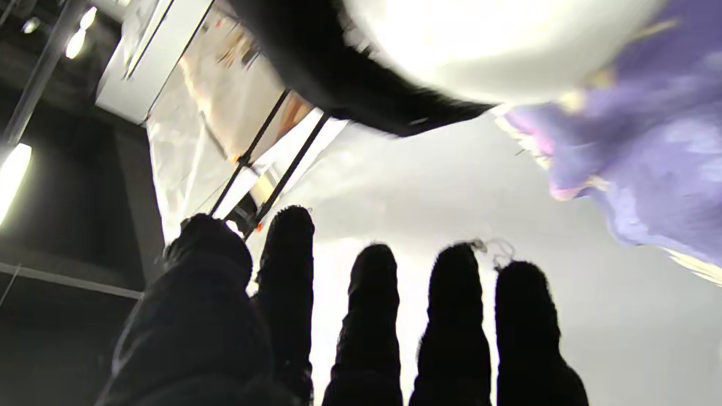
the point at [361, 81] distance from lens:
17.7 cm.
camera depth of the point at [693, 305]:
53.2 cm.
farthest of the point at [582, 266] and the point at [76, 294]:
The point at [76, 294].
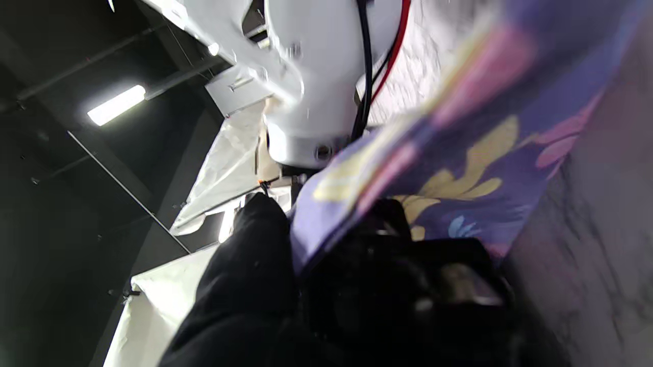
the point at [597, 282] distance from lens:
15.9 cm.
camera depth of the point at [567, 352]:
22.0 cm.
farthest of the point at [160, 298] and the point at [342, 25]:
The point at [160, 298].
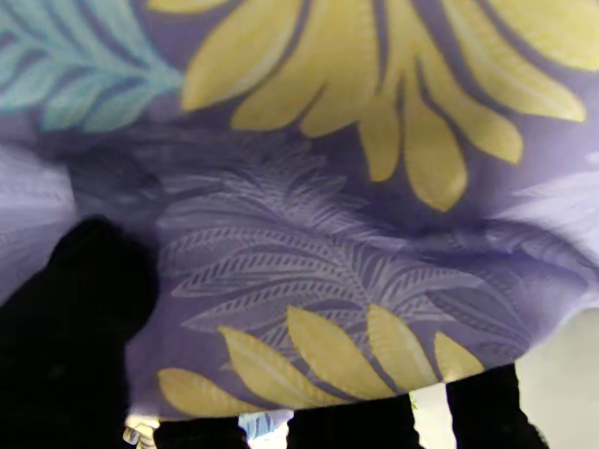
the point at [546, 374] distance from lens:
57.9 cm.
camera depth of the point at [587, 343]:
54.5 cm.
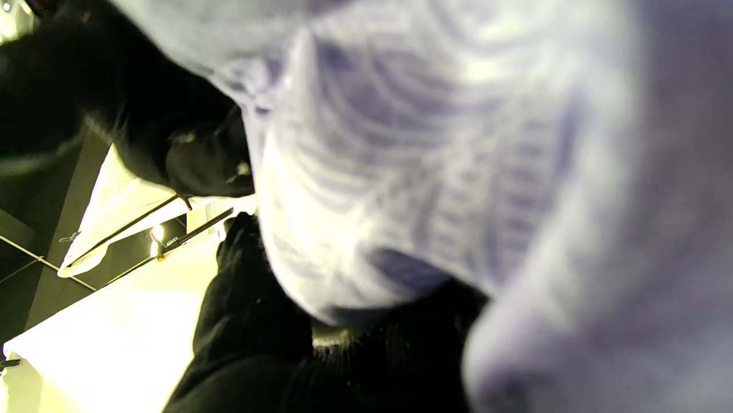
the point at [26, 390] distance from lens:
82.3 cm.
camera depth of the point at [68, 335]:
87.8 cm.
